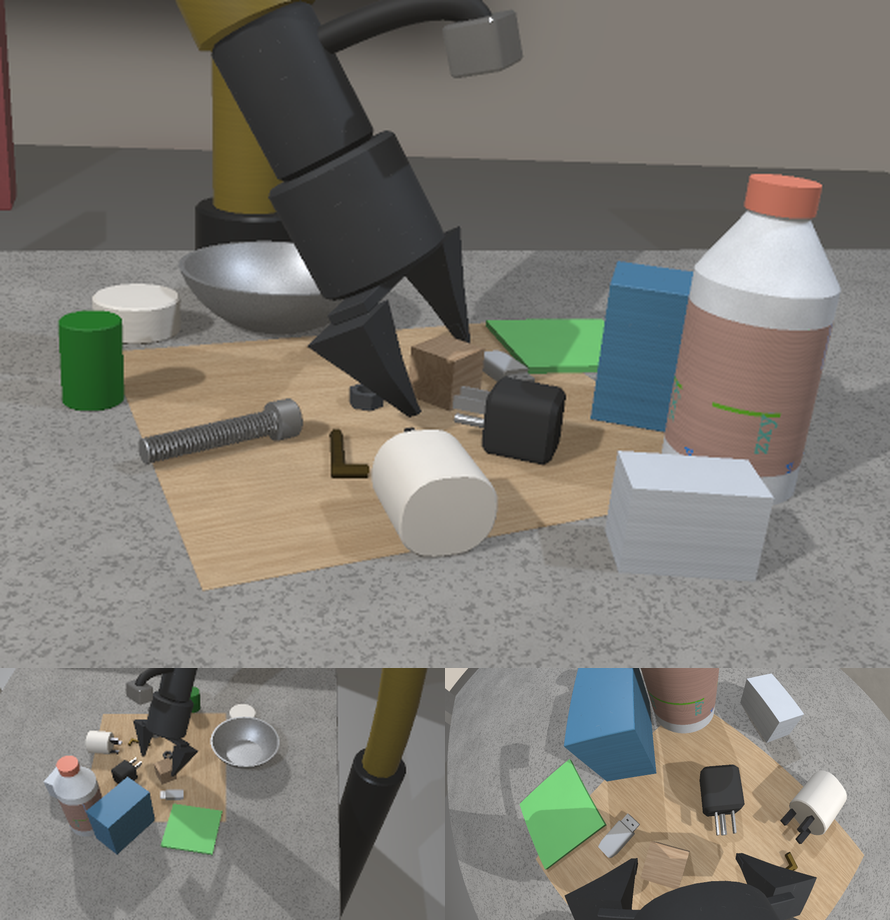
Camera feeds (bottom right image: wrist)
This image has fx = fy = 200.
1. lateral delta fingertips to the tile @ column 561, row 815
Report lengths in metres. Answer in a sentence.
To be in line with the tile @ column 561, row 815, the fingertips should slide 0.119 m to the left.
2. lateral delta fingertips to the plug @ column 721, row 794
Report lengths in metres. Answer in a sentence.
To be in line with the plug @ column 721, row 794, the fingertips should slide 0.023 m to the right.
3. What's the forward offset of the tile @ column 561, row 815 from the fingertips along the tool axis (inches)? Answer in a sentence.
The fingertips would draw even with the tile @ column 561, row 815 after a forward move of 1.8 in.
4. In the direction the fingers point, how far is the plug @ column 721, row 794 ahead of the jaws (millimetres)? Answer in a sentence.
Along where the gripper points, the separation between its tips and the plug @ column 721, row 794 is 7 mm.
